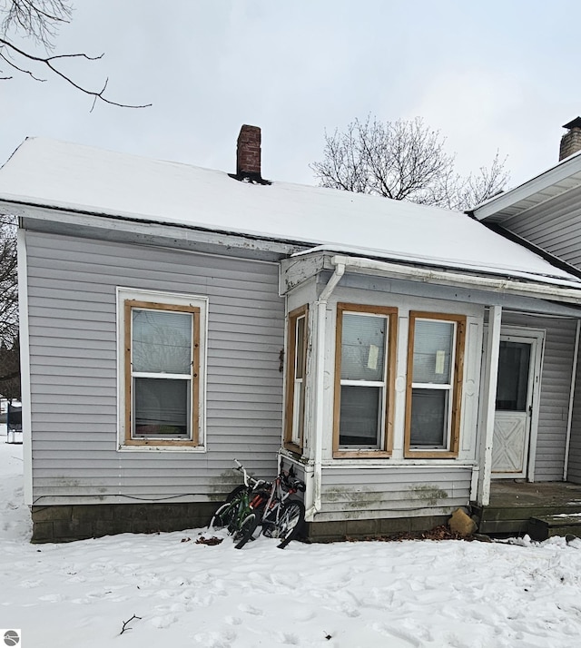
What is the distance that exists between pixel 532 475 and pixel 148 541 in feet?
18.4

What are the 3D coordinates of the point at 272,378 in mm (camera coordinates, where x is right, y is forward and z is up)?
(-219, 5477, -667)

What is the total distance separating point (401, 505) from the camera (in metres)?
5.09

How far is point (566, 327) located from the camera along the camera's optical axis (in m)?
6.98

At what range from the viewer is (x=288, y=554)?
13.9 feet

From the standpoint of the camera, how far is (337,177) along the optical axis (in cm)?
2123

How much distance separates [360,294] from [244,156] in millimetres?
3814

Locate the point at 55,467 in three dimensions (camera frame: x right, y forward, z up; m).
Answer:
(-2.55, 4.81, -1.56)

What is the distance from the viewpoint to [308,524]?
474cm

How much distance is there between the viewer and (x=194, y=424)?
17.2 feet

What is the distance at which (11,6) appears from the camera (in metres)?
3.53

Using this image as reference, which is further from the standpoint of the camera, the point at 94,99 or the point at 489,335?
the point at 489,335

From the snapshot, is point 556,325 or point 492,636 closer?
point 492,636

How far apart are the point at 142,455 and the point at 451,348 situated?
12.6 feet

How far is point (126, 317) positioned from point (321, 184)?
17868 mm

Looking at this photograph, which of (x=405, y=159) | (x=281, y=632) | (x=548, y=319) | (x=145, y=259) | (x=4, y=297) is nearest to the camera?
(x=281, y=632)

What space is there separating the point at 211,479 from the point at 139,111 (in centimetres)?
393

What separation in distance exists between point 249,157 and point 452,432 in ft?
17.4

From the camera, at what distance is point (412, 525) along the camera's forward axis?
5156mm

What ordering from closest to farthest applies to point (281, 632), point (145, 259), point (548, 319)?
point (281, 632)
point (145, 259)
point (548, 319)

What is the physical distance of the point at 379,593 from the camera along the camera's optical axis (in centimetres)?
349

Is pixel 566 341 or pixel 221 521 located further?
pixel 566 341

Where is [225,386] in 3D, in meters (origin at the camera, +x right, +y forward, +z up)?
(-0.78, 5.32, -0.75)
